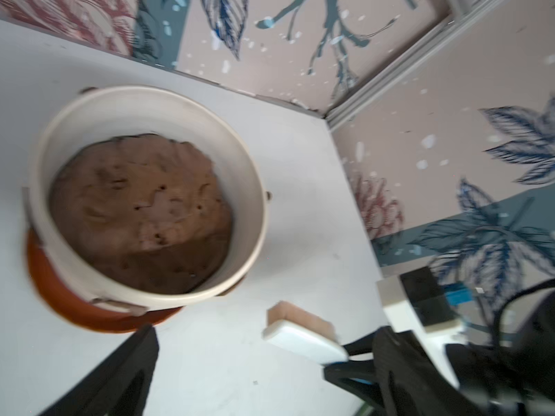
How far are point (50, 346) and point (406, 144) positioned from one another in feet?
2.79

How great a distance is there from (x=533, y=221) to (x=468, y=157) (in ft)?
0.60

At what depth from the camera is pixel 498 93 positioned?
57.0 centimetres

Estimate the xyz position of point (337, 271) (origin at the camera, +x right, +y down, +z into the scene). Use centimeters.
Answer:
(14.7, 14.9, 59.4)

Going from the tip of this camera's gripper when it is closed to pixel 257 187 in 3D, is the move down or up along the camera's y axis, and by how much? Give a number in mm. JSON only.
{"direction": "up", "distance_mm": 72}

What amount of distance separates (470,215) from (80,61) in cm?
88.4

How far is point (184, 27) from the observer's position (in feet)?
1.48

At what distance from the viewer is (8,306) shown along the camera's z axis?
231 mm

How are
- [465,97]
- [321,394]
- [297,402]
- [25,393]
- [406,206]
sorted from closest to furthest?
[25,393] < [297,402] < [321,394] < [465,97] < [406,206]

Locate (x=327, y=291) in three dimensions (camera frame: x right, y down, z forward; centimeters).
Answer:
(11.3, 17.9, 54.7)

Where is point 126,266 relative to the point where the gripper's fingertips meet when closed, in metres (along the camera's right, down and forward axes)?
(-0.138, 0.003, 0.118)

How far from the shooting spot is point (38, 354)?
235 millimetres

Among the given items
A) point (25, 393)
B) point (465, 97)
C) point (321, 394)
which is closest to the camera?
point (25, 393)

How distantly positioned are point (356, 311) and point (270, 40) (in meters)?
0.65

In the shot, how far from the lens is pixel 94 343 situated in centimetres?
26.5

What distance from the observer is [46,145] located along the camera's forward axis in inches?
6.13

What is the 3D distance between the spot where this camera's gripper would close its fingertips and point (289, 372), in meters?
0.39

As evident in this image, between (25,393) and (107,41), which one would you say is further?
(107,41)

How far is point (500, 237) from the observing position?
0.58 meters

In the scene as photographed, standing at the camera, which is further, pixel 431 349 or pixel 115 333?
pixel 115 333

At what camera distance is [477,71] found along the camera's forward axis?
0.59 meters

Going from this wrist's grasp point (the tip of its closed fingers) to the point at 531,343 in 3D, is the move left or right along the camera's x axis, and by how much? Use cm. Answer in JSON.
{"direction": "right", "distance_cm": 19.4}

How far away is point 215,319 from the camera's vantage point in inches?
14.26

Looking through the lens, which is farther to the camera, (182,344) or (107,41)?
(107,41)

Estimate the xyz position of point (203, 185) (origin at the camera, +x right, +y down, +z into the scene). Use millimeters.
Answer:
(-98, -27, 302)

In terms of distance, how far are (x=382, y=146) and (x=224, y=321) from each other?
684 millimetres

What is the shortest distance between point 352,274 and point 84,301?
56.2 centimetres
